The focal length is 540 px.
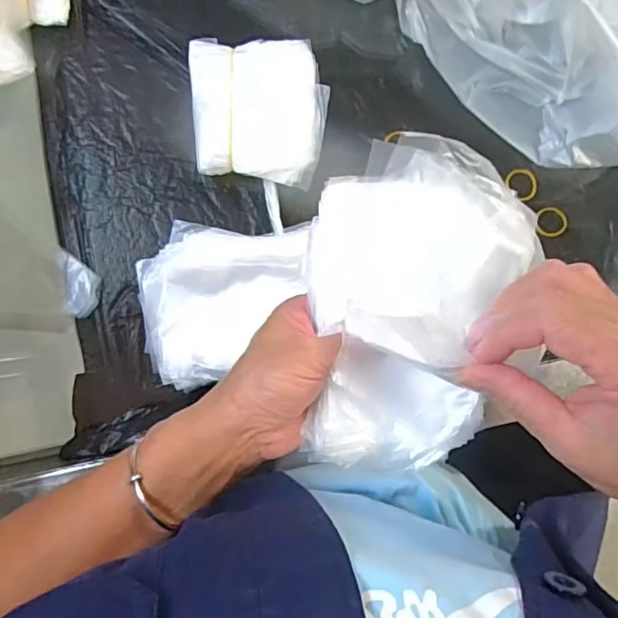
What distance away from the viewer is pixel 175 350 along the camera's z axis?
37.5cm

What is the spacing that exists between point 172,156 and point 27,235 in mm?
124

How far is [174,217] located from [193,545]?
0.265 metres

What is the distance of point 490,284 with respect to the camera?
278 millimetres

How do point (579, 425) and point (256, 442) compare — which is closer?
point (579, 425)

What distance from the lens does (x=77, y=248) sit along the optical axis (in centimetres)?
40.6

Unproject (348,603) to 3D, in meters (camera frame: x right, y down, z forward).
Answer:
(0.015, 0.111, 0.202)

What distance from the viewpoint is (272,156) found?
400 millimetres

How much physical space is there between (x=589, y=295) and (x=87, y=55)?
39.1cm

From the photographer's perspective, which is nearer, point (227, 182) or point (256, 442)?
point (256, 442)

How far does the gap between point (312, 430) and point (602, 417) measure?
149mm

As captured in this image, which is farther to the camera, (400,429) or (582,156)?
(582,156)

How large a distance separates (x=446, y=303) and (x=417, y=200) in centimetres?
5.7

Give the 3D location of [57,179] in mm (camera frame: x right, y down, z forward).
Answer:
(-191, -98, 408)

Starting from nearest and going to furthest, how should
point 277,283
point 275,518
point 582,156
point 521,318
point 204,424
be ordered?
point 521,318, point 275,518, point 204,424, point 277,283, point 582,156

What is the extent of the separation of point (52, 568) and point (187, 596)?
0.118 metres

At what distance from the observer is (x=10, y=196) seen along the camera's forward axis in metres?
0.403

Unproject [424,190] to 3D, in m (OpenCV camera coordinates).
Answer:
(0.062, -0.064, 0.288)

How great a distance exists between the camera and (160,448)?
11.08 inches

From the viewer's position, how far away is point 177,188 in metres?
0.418

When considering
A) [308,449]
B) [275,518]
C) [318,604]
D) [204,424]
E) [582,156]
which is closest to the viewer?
[318,604]

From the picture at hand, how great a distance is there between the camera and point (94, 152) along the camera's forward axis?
410 mm

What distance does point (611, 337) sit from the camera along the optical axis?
203 millimetres
